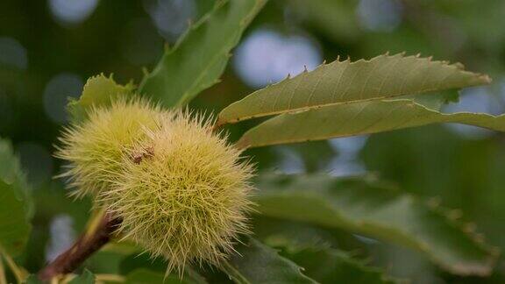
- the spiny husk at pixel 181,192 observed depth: 16.3 in
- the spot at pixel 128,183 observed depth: 16.5 in
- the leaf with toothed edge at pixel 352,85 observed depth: 16.7 in
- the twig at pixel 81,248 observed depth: 17.9 in
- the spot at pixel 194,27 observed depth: 19.8 in
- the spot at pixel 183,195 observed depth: 16.3 in
